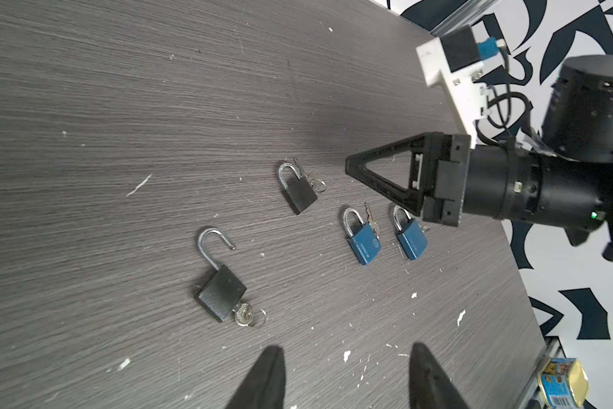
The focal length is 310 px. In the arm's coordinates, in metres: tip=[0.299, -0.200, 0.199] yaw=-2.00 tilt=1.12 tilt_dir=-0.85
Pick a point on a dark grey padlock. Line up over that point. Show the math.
Dark grey padlock: pixel (218, 296)
Where the gripper would land: (169, 368)
Offset right in the picture ≈ 0.020 m
Offset up in the picture ≈ 0.047 m
Picture right, in the arm's axes = (cos(yaw), sin(yaw)) = (cos(-2.00), sin(-2.00)) = (-0.416, -0.909)
Picture up, in the arm's axes = (-sin(yaw), cos(yaw)) = (0.909, -0.416)
Move = offset right × picture right + offset up × picture up = 0.020 × (-0.416, -0.909) + 0.047 × (0.909, -0.416) = (0.034, -0.038) m
Goal = tip + move = (0.299, -0.200) + (0.034, -0.038) = (0.333, -0.238) m
Length of the move = √(0.034² + (-0.038)²) = 0.051 m
Lined up already (within 0.02 m)? 0.051 ≥ 0.02, so no
